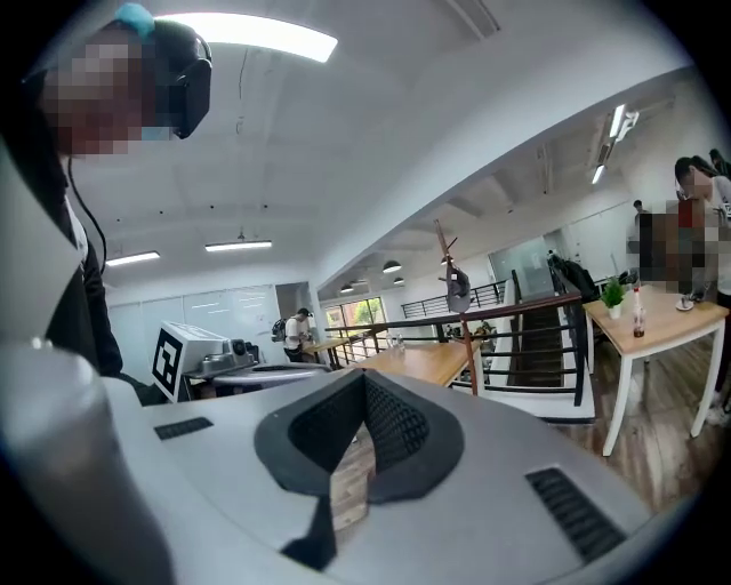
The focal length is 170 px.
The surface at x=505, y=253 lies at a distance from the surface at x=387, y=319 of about 18.3 feet.
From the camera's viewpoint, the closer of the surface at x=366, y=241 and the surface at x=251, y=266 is the surface at x=366, y=241.
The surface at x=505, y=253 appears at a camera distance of 18.0 feet.
